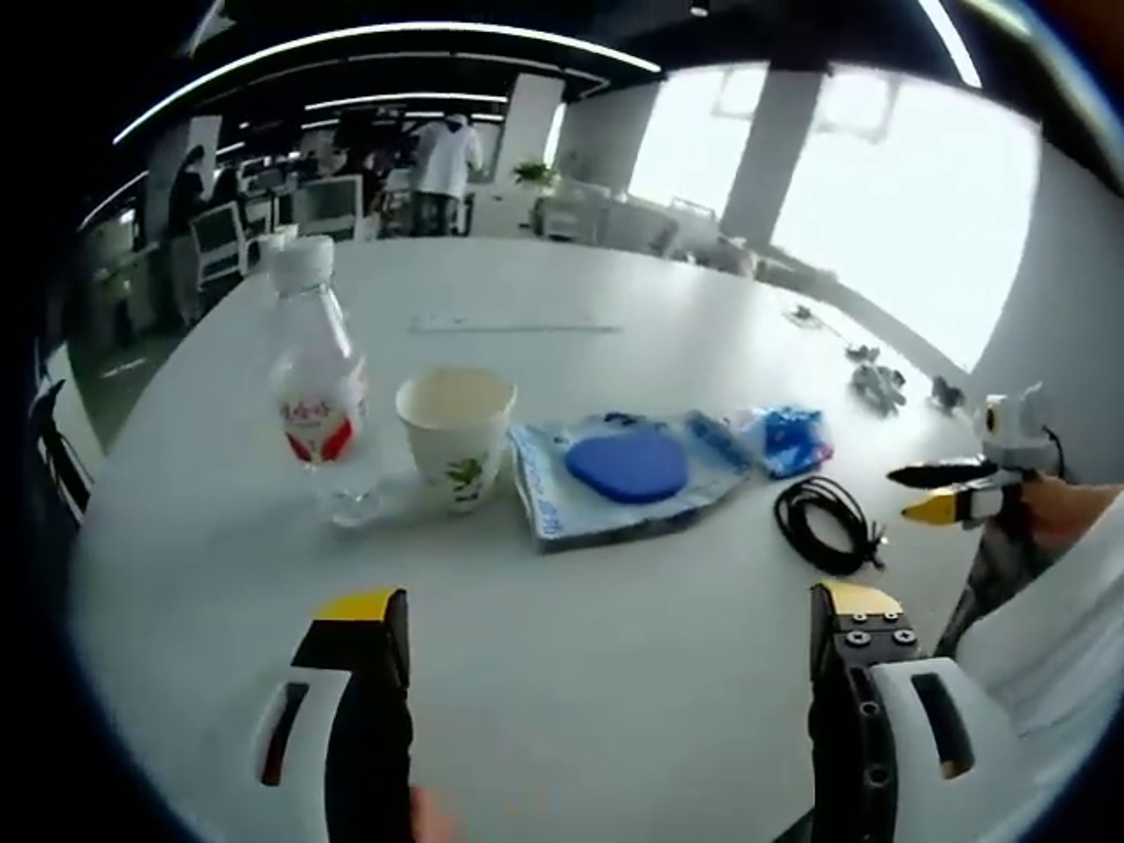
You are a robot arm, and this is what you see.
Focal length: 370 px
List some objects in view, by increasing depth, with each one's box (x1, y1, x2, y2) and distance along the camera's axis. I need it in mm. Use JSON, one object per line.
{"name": "clear plastic bottle", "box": [269, 237, 379, 527], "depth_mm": 141}
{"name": "white paper cup", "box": [395, 367, 516, 513], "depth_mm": 247}
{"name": "blue white plastic packet", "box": [511, 411, 752, 551], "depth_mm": 252}
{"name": "blue oval object", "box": [564, 430, 688, 504], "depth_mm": 305}
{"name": "black coiled cable", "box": [775, 476, 885, 576], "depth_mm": 307}
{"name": "blue white plastic packet", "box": [727, 406, 834, 479], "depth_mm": 383}
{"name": "white chair", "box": [293, 176, 364, 241], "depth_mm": 1458}
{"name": "white chair", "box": [539, 193, 608, 246], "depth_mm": 2563}
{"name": "green potted plant", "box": [513, 160, 557, 191], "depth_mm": 2864}

